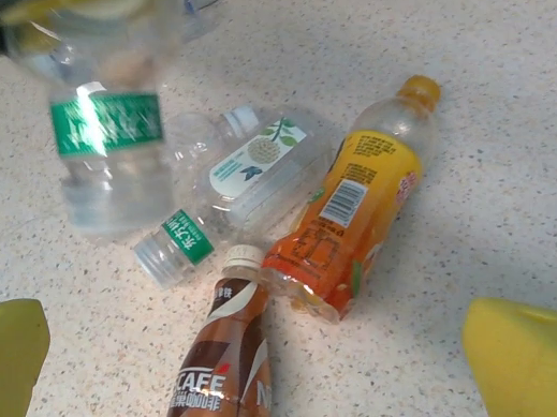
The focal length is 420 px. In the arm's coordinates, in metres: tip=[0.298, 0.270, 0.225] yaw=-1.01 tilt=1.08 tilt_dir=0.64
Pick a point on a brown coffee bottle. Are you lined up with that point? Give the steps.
Brown coffee bottle: pixel (224, 363)
Where the gripper would land, going straight down: (302, 408)
Error right in the picture ~ -0.040 m
Error up in the picture ~ 0.018 m
Picture right, in the arm's axes = (cos(yaw), sin(yaw)) = (cos(-1.01), sin(-1.01)) = (0.532, -0.847)
Picture up, in the arm's axes = (-sin(yaw), cos(yaw)) = (0.847, 0.532)
Move = error right * picture right + error up * picture up = -0.040 * (0.532, -0.847) + 0.018 * (0.847, 0.532) = (-0.006, 0.043) m
New position = tip + move = (0.298, 0.270) + (-0.006, 0.043) = (0.292, 0.313) m
Distance to move = sqrt((-0.006)**2 + 0.043**2) = 0.043 m
Lined up (within 0.02 m)? 0.043 >= 0.02, so no
